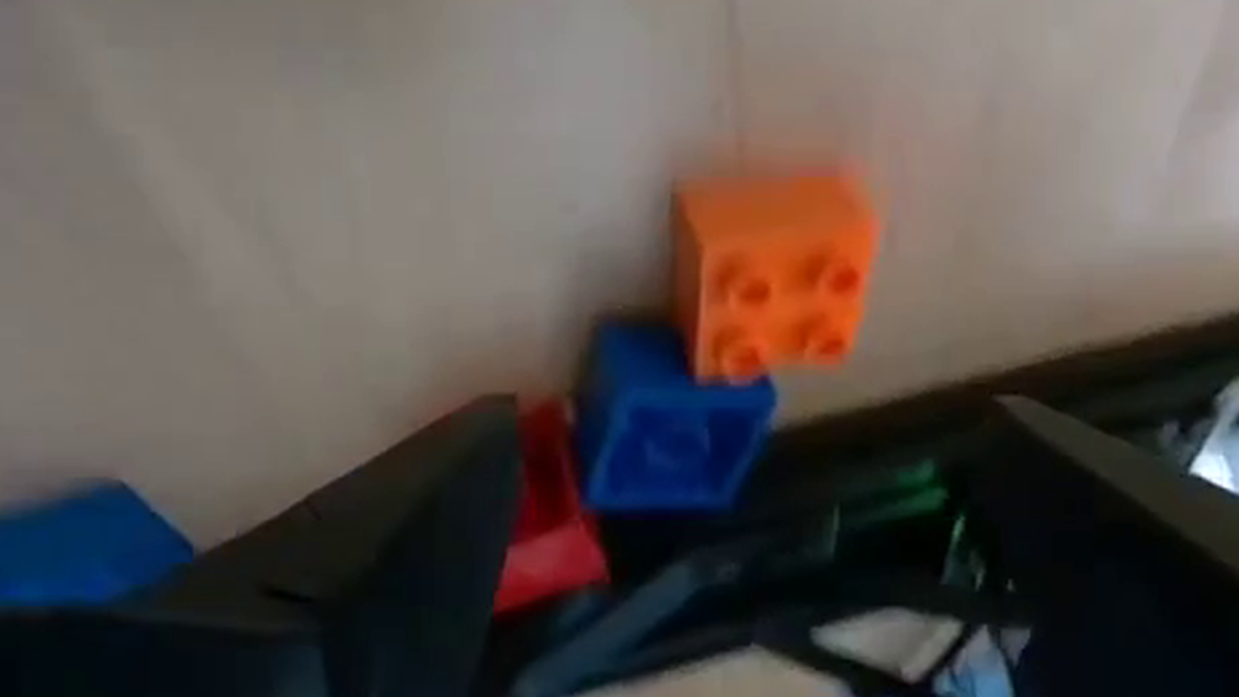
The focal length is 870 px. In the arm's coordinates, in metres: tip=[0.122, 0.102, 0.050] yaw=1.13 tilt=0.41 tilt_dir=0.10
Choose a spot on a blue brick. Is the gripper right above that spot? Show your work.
Blue brick: at (671, 430)
Where the gripper would land: (660, 174)
Error right in the image ~ -0.002 m
Error up in the image ~ -0.045 m
Image right, in the arm's axes = (cos(yaw), sin(yaw)) = (cos(1.13), sin(1.13)) = (0.427, 0.904)
Image up, in the arm's axes = (-sin(yaw), cos(yaw)) = (-0.904, 0.427)
Move = error right * image right + error up * image up = -0.002 * (0.427, 0.904) + (-0.045) * (-0.904, 0.427) = (0.040, -0.021) m
New position = tip + move = (0.122, 0.102) + (0.040, -0.021) = (0.162, 0.081) m
Length of the move = sqrt(0.040**2 + (-0.021)**2) = 0.045 m
Lined up (within 0.02 m)? 0.045 >= 0.02, so no
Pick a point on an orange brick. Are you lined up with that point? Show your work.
Orange brick: at (773, 269)
Where the gripper would land: (660, 174)
Error right in the image ~ 0.016 m
Error up in the image ~ -0.010 m
Image right, in the arm's axes = (cos(yaw), sin(yaw)) = (cos(1.13), sin(1.13)) = (0.427, 0.904)
Image up, in the arm's axes = (-sin(yaw), cos(yaw)) = (-0.904, 0.427)
Move = error right * image right + error up * image up = 0.016 * (0.427, 0.904) + (-0.010) * (-0.904, 0.427) = (0.016, 0.010) m
New position = tip + move = (0.122, 0.102) + (0.016, 0.010) = (0.138, 0.112) m
Length of the move = sqrt(0.016**2 + 0.010**2) = 0.019 m
Lined up (within 0.02 m)? 0.019 < 0.02, so yes
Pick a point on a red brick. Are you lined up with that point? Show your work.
Red brick: at (551, 516)
Where the gripper would land: (660, 174)
Error right in the image ~ -0.027 m
Error up in the image ~ -0.056 m
Image right, in the arm's axes = (cos(yaw), sin(yaw)) = (cos(1.13), sin(1.13)) = (0.427, 0.904)
Image up, in the arm's axes = (-sin(yaw), cos(yaw)) = (-0.904, 0.427)
Move = error right * image right + error up * image up = -0.027 * (0.427, 0.904) + (-0.056) * (-0.904, 0.427) = (0.039, -0.048) m
New position = tip + move = (0.122, 0.102) + (0.039, -0.048) = (0.161, 0.054) m
Length of the move = sqrt(0.039**2 + (-0.048)**2) = 0.062 m
Lined up (within 0.02 m)? 0.062 >= 0.02, so no
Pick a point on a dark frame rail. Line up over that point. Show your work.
Dark frame rail: at (1106, 373)
Where the gripper would land: (660, 174)
Error right in the image ~ 0.109 m
Error up in the image ~ -0.069 m
Image right, in the arm's axes = (cos(yaw), sin(yaw)) = (cos(1.13), sin(1.13)) = (0.427, 0.904)
Image up, in the arm's axes = (-sin(yaw), cos(yaw)) = (-0.904, 0.427)
Move = error right * image right + error up * image up = 0.109 * (0.427, 0.904) + (-0.069) * (-0.904, 0.427) = (0.109, 0.069) m
New position = tip + move = (0.122, 0.102) + (0.109, 0.069) = (0.231, 0.171) m
Length of the move = sqrt(0.109**2 + 0.069**2) = 0.129 m
Lined up before the move (within 0.02 m)? 0.129 >= 0.02, so no
